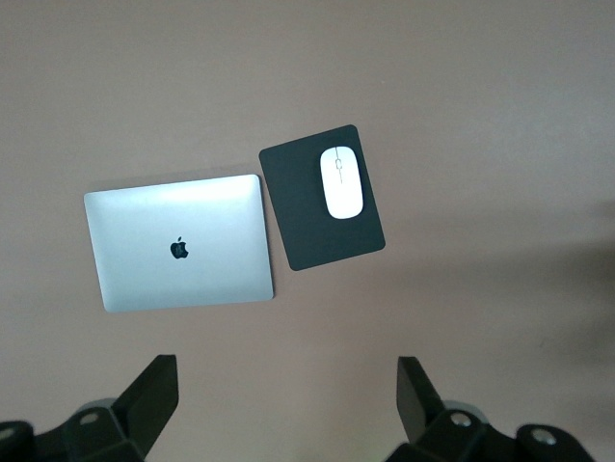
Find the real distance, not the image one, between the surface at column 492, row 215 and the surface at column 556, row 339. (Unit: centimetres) 24.1
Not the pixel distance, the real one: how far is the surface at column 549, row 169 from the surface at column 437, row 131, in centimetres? 18.9
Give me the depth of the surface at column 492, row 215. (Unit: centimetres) 60.1
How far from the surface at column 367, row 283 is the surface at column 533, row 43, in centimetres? 45.0
